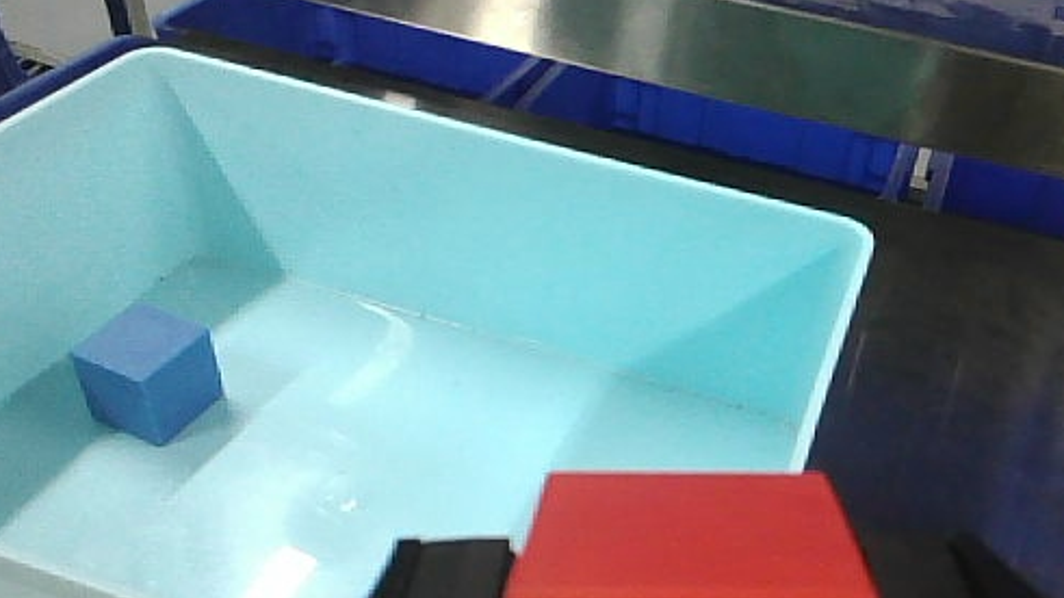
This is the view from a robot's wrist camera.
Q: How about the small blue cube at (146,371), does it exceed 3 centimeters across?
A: Yep.
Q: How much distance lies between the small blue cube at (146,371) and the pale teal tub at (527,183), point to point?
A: Approx. 15.8 centimeters.
